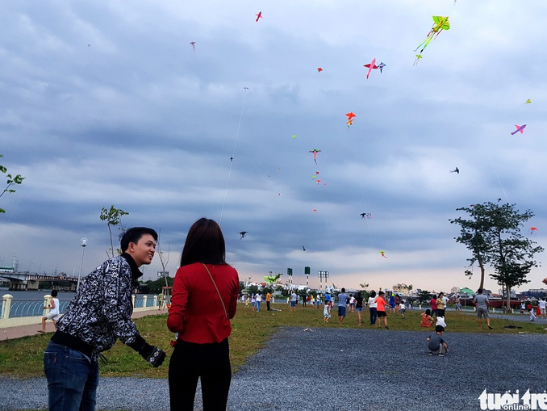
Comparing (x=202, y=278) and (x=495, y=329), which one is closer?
(x=202, y=278)

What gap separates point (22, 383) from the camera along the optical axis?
7193 millimetres

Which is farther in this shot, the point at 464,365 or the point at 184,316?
the point at 464,365

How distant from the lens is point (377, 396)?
6.46 metres

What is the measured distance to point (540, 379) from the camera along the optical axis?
322 inches

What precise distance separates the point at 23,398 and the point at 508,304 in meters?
47.7

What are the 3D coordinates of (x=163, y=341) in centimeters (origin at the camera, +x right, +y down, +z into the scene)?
(-319, 395, 1252)

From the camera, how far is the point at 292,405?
587cm

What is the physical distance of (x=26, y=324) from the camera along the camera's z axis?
17359 millimetres

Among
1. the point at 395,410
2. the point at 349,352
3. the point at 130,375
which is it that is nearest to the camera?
the point at 395,410

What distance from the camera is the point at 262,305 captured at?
141ft

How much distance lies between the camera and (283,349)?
12.1 metres

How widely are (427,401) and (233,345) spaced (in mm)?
7213

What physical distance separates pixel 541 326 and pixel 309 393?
22085 millimetres

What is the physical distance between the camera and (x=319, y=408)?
572 cm

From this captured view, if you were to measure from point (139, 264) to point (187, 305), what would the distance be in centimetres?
44

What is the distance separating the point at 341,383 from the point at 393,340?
816cm

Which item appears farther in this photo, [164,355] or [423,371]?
[423,371]

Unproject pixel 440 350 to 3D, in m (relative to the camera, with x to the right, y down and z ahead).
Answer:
(4.52, 3.93, 11.75)

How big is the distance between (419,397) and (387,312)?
3340 cm

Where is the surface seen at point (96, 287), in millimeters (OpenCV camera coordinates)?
(-1116, 515, 2721)

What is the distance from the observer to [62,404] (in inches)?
105

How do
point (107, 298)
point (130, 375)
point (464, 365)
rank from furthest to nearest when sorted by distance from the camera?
point (464, 365) → point (130, 375) → point (107, 298)
